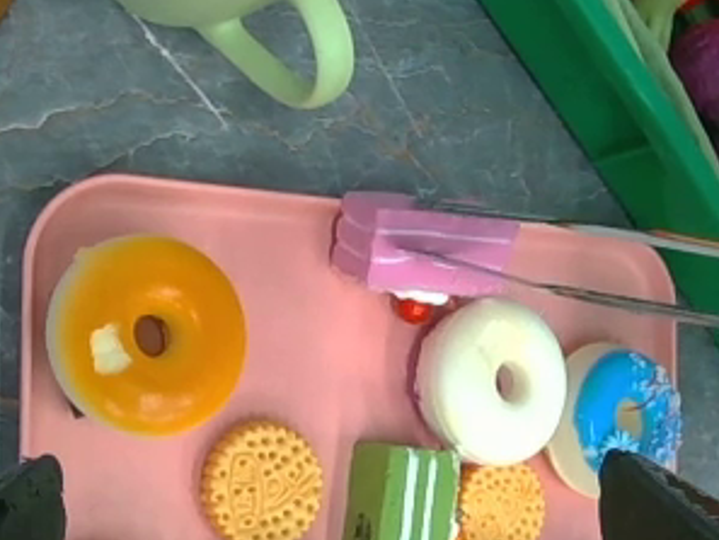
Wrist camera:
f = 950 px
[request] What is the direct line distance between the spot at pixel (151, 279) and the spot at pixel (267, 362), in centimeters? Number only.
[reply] 6.9
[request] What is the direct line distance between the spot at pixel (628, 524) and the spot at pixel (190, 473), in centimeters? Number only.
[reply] 23.4
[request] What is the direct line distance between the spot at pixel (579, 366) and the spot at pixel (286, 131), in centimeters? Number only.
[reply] 16.3
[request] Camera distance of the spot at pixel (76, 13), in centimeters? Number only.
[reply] 34.1
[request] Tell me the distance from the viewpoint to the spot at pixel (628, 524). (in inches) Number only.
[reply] 5.2
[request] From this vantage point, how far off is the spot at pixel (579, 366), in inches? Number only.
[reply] 16.4
